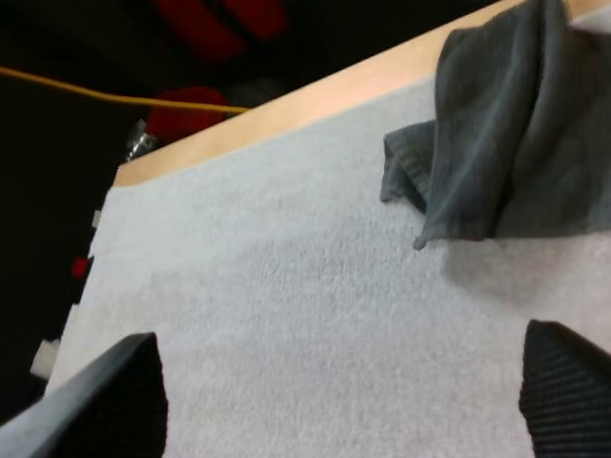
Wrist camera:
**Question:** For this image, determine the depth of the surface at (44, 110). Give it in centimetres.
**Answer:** 121.1cm

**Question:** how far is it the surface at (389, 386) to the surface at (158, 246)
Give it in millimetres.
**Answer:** 389mm

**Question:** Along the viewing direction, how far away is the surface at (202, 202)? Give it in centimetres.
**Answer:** 69.5cm

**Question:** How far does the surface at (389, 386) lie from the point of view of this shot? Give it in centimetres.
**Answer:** 43.0cm

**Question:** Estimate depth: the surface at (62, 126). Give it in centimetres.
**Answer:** 124.1cm

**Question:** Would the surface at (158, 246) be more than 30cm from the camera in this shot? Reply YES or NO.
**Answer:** YES

